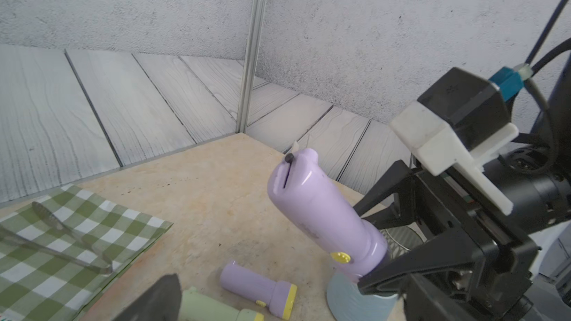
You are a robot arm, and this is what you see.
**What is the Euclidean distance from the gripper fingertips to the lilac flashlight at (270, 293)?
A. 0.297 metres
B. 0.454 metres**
A

